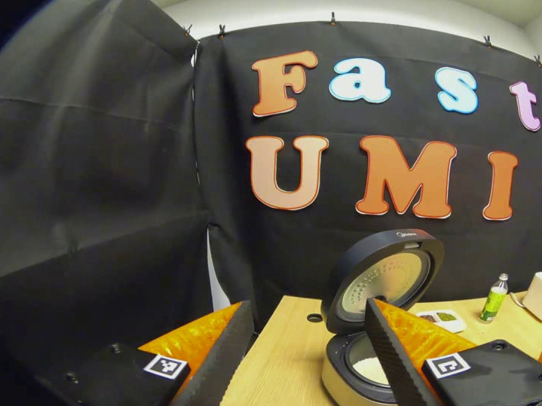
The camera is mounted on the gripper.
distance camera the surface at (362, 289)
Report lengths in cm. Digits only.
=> 36.6
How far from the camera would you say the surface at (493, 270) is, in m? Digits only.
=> 0.636
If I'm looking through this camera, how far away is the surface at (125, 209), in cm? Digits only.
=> 63.1
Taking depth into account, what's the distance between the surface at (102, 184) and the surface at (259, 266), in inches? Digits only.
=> 30.6
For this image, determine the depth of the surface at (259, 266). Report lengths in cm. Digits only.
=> 108.1
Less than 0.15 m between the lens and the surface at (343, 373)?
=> nope
